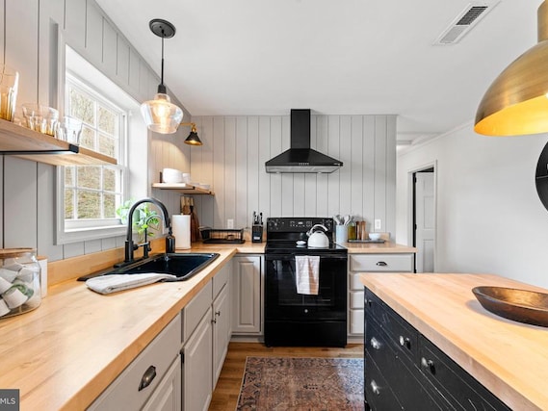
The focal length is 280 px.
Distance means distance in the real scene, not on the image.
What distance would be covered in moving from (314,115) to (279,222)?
4.33ft

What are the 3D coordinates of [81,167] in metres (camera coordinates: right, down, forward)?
(-1.15, -0.22, 1.62)

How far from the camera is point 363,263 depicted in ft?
8.68

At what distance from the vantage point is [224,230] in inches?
120

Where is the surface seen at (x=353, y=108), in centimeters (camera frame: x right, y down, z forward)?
(88, -107, 314)

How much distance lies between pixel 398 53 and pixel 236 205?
6.98 feet

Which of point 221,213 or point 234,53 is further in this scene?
point 221,213

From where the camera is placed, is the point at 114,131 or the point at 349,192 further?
the point at 349,192

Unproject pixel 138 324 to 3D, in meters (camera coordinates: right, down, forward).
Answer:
(-0.41, 0.36, 0.82)

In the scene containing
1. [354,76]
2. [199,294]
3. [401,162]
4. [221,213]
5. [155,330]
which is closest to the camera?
[155,330]

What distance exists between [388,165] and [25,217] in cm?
328

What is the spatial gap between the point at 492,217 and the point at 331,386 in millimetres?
2878

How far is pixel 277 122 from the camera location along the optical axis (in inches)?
131

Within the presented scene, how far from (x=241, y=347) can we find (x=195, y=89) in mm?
2438

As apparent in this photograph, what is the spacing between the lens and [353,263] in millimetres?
2646

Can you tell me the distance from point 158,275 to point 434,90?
289 cm

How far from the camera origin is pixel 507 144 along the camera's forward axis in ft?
10.7

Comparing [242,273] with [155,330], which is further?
[242,273]

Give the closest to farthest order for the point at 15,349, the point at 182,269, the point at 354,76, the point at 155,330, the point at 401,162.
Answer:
1. the point at 15,349
2. the point at 155,330
3. the point at 182,269
4. the point at 354,76
5. the point at 401,162

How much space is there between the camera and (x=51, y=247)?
1.23m

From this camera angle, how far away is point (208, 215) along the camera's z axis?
10.8 ft

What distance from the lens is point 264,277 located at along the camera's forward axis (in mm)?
2578

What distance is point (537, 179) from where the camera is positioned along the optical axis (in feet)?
8.96
